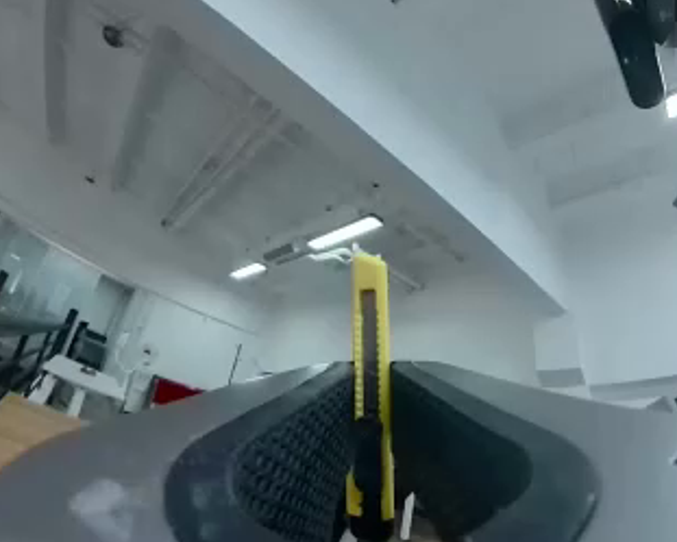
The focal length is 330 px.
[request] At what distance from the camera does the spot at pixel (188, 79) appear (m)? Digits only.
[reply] 2.652
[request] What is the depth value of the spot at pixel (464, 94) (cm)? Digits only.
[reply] 162.7
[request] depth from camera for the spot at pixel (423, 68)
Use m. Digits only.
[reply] 1.358
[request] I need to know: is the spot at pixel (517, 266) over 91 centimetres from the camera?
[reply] yes
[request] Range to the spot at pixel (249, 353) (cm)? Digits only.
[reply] 577.1
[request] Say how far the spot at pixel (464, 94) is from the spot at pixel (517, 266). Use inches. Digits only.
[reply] 41.6
